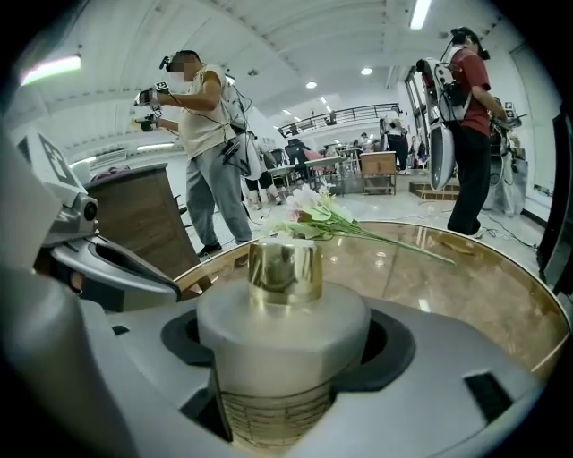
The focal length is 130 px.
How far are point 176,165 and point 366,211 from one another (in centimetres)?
607.0

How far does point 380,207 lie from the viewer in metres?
1.524

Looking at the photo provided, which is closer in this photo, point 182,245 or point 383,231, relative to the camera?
point 383,231

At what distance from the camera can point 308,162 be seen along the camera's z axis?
2.446 metres

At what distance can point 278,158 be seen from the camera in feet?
10.083

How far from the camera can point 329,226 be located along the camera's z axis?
8.62 inches

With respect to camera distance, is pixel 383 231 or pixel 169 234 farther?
pixel 169 234

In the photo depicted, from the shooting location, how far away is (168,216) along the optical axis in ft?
1.581

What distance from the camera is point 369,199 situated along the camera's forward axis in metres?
1.965

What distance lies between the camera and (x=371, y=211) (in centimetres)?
147.7

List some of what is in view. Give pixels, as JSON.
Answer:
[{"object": "container", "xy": [281, 335]}, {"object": "round table", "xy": [466, 286]}]

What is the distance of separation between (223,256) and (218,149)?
840 mm

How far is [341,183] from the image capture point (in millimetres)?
2579

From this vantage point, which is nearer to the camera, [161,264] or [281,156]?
[161,264]

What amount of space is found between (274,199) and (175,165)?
443.4cm

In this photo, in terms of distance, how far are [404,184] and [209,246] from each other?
330.8 centimetres

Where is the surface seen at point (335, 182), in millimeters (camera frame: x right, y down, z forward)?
(1080, -901, 2678)

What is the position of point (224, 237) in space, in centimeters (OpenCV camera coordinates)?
(-80.0, 16.0, 171.6)
